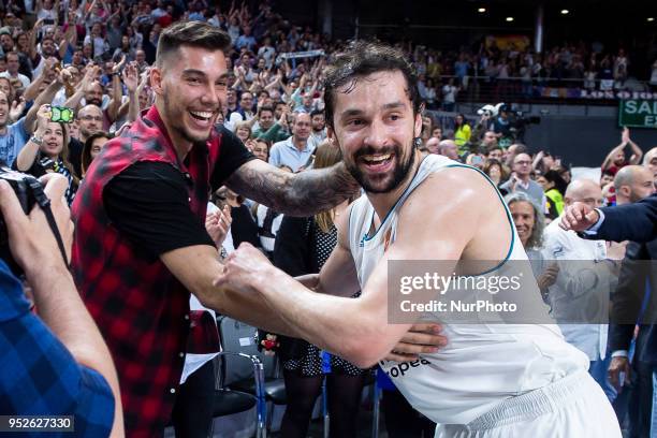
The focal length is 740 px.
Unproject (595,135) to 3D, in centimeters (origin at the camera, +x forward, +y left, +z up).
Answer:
(2306, -833, 260)

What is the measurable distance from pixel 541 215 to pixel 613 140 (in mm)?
19923

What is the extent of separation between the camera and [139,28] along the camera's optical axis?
14500 mm

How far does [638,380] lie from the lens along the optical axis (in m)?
4.93

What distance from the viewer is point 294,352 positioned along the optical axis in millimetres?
4297

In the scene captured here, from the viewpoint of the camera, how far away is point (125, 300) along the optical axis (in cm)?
234

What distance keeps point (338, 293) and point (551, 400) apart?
89 centimetres

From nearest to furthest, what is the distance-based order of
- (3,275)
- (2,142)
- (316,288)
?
(3,275), (316,288), (2,142)

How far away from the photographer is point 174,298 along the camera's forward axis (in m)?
2.41

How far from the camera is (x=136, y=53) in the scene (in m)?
12.1

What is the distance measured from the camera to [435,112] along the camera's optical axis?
1988cm

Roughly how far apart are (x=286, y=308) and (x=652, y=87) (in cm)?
2600

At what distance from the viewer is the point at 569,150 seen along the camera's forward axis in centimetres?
2277

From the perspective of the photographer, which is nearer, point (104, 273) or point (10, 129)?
point (104, 273)

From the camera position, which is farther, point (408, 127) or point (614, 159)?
point (614, 159)

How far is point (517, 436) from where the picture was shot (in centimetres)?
214

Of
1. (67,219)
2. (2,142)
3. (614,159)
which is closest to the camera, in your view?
(67,219)

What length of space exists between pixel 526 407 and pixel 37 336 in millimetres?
1477

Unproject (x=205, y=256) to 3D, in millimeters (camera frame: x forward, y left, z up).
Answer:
(2229, 371, -112)

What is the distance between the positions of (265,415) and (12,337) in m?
3.66

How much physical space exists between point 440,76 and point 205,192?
2219 centimetres

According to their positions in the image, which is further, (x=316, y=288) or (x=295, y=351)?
(x=295, y=351)

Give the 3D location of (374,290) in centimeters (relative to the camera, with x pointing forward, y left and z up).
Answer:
(196, -12, -19)
